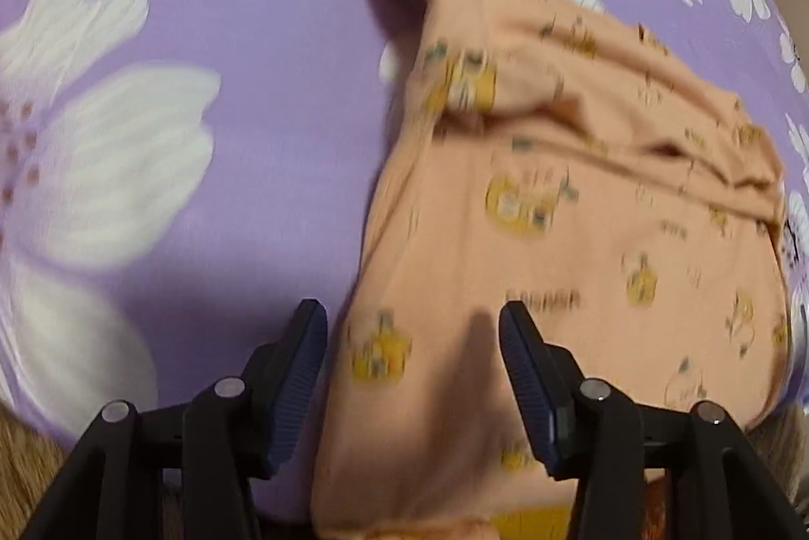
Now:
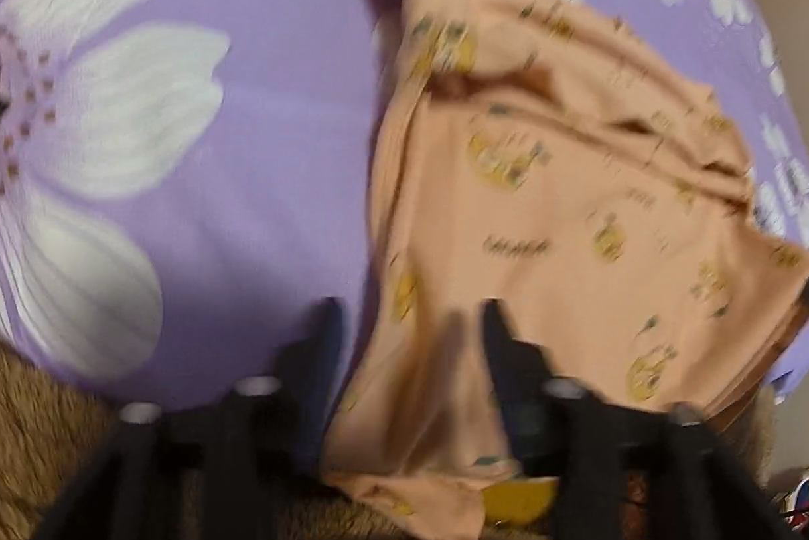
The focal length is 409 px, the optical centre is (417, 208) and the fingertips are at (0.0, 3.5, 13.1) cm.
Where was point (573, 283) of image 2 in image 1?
[604, 334]
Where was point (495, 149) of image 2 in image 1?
[518, 190]
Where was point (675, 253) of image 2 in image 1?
[708, 286]
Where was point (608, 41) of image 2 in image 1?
[634, 55]
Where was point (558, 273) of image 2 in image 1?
[589, 325]
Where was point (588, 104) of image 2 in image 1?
[619, 131]
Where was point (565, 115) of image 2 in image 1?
[594, 144]
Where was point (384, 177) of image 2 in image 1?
[390, 229]
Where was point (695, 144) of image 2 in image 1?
[727, 161]
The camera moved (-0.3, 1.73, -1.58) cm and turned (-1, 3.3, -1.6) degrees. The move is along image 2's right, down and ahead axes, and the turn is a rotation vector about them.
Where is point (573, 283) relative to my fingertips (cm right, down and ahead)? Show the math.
Same point in image 1: (604, 334)
Lens distortion: too large to triangulate
Estimated depth ~ 16.6 cm
Right of the camera ~ 6.8 cm
Down from the camera ~ 3.2 cm
From the fingertips = (right, down, depth) - fingertips = (6.8, 3.2, 16.6) - (0.0, 3.5, 13.1) = (6.8, -0.3, 3.5) cm
If I closed now, would that point be between the fingertips? no
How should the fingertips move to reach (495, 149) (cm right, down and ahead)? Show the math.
Same point in image 1: (518, 190)
Lens distortion: small
Without the rotation = (518, 190) rotated by (1, -3.3, 1.6) degrees = (494, 186)
Parallax in y = 186 - 149 = 37 px
Pixels from centre = 186 - 208 = -22 px
Depth = (focal length * move down - pixels from centre * move ahead) / parallax = (409 * 1.73 - (-22) * (-1.58)) / 37 = (707.57 - 34.76) / 37 = 672.81 / 37 = 18.2 cm
Right of the camera = (x - centre x) * depth / focal length = (495 - 417) * 18.2 / 409 = 3.5 cm
Down from the camera = (y - centre y) * depth / focal length = (149 - 208) * 18.2 / 409 = -2.6 cm
From the fingertips = (right, down, depth) - fingertips = (3.5, -2.6, 18.2) - (0.0, 3.5, 13.1) = (3.5, -6.1, 5.1) cm
If I closed now, would that point be between the fingertips? no
